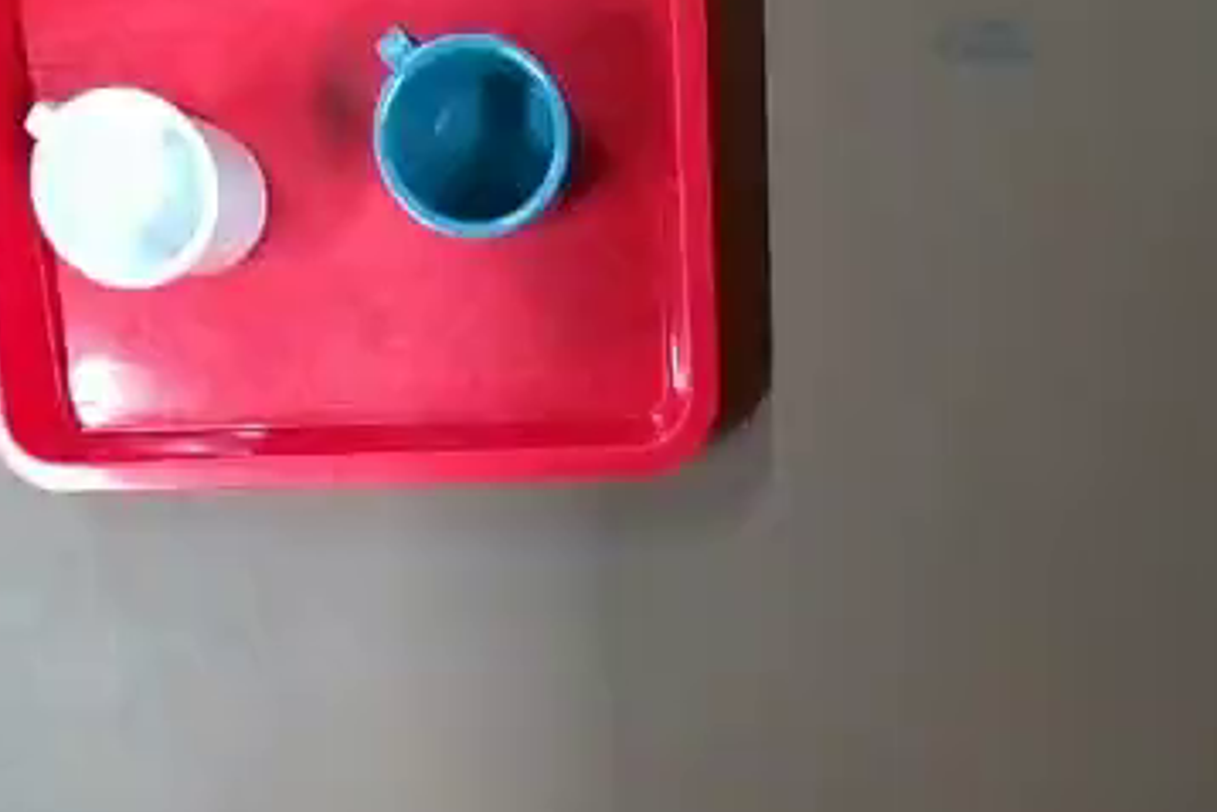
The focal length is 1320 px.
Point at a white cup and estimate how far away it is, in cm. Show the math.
Location: (144, 191)
Opposite edges: (34, 211), (252, 156)
Apparent span = sqrt((252 - 34)**2 + (211 - 156)**2) = 225 px
Actual span ~ 9.0 cm
Distance from the camera = focal length * actual span / apparent span = 1320 * 9.0 / 225 = 52.8 cm
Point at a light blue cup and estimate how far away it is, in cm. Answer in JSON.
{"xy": [470, 113], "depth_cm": 56.1}
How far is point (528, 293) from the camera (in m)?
0.589
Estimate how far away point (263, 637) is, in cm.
63.4
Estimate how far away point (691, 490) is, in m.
0.606
